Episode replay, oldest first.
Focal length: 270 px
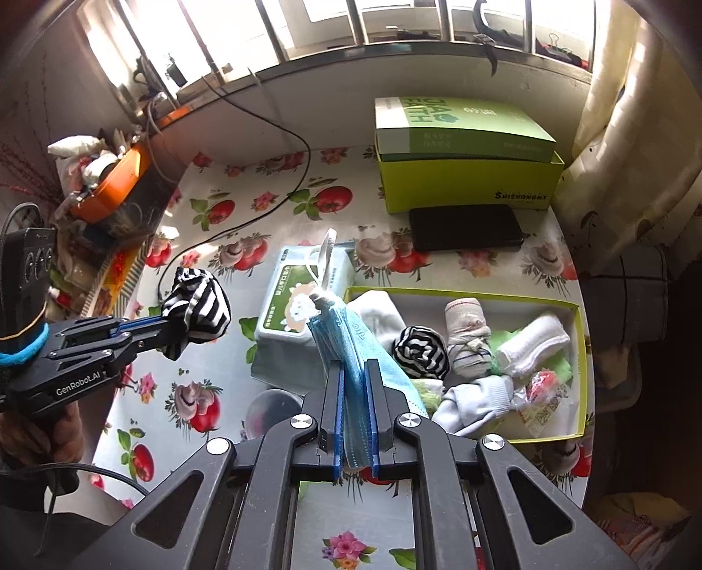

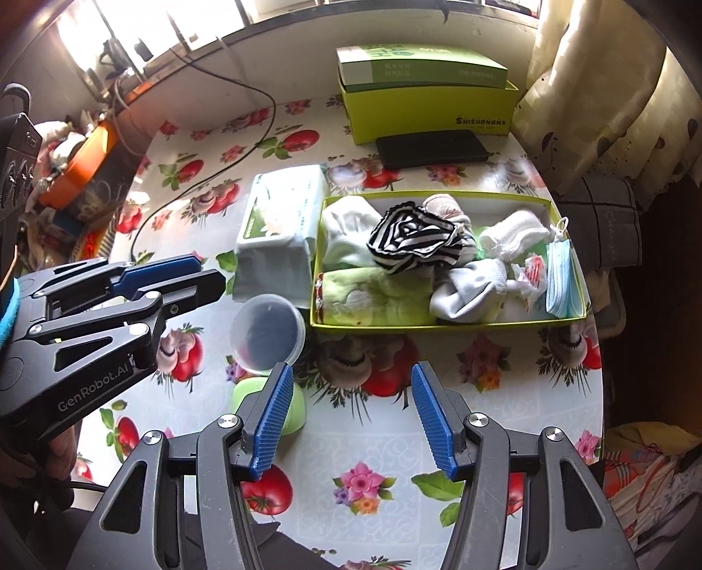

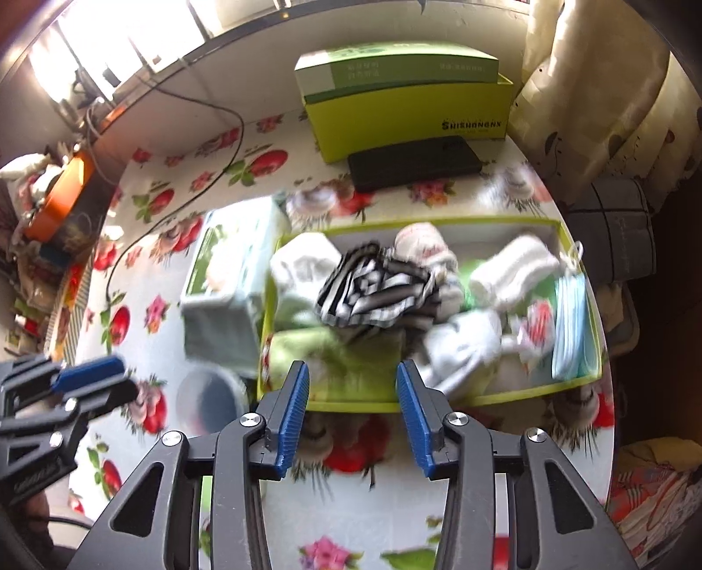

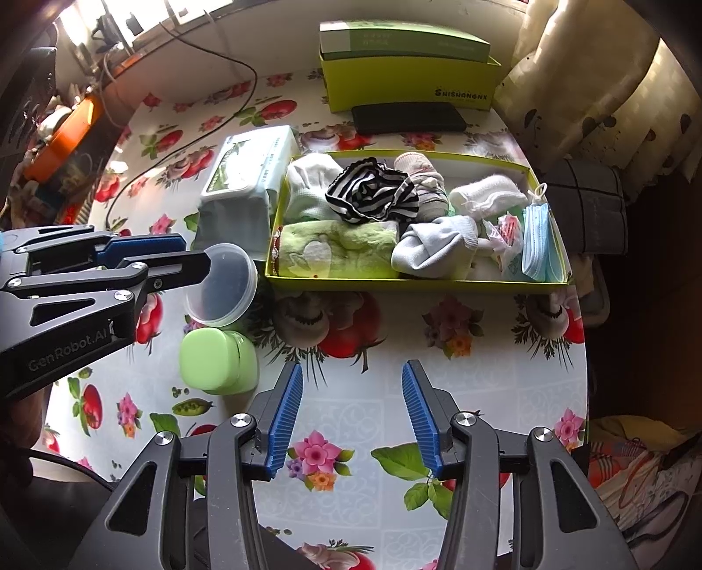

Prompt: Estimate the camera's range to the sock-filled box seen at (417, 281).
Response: 212 mm

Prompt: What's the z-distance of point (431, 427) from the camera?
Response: 76 mm

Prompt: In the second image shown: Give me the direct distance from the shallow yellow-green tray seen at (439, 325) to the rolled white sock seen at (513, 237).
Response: 127 mm

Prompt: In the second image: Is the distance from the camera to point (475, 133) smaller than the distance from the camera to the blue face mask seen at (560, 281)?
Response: no

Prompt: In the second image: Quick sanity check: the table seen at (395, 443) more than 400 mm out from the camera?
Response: no

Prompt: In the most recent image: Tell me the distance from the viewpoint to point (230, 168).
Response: 233 mm

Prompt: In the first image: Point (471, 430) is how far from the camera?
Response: 193 mm

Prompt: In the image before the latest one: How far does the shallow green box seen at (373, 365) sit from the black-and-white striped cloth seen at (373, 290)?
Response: 53 mm

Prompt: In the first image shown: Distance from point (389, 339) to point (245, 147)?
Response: 522 mm

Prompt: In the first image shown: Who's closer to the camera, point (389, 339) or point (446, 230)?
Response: point (389, 339)

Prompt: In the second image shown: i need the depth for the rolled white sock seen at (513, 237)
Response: 236 mm

